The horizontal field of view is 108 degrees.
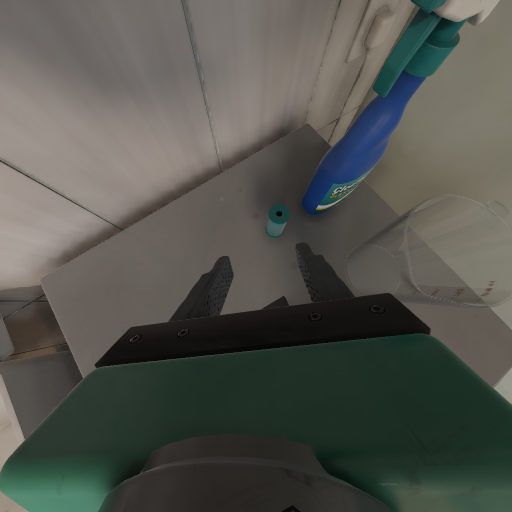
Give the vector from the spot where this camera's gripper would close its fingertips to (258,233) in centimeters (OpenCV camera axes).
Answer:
(-0.3, -4.6, 15.2)

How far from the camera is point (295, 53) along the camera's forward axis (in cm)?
29.5

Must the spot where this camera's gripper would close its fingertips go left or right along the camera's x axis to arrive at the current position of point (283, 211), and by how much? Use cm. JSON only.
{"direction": "right", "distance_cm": 3.5}

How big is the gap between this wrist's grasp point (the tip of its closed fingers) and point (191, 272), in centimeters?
17.8

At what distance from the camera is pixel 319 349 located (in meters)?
0.05

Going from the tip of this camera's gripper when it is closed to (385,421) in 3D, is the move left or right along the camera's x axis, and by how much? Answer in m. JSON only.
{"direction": "right", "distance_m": 0.017}

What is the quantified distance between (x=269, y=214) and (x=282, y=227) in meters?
0.04

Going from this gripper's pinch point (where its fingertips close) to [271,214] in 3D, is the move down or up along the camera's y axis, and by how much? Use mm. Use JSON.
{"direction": "up", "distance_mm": 68}

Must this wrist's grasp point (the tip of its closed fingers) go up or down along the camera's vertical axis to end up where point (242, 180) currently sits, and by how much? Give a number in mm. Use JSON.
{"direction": "up", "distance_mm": 155}

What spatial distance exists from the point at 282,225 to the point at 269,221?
0.02 meters

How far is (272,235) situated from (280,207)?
0.201ft

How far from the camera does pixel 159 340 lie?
0.07m

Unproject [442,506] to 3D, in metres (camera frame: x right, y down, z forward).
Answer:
(0.032, 0.043, 0.031)

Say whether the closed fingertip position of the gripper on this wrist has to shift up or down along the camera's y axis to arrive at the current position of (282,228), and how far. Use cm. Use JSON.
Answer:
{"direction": "up", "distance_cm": 5.1}

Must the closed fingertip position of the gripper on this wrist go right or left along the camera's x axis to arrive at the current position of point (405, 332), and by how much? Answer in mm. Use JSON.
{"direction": "right", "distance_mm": 35}

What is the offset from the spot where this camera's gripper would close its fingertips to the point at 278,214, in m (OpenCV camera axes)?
(0.027, -0.069, 0.098)

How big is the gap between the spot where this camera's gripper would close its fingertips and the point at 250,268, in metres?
0.14

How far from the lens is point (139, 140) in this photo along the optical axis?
25.9 centimetres

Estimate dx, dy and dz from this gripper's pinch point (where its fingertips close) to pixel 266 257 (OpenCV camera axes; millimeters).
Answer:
(11, -2, 141)

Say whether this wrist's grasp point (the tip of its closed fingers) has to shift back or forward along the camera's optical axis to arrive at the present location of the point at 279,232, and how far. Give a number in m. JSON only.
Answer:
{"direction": "forward", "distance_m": 0.131}
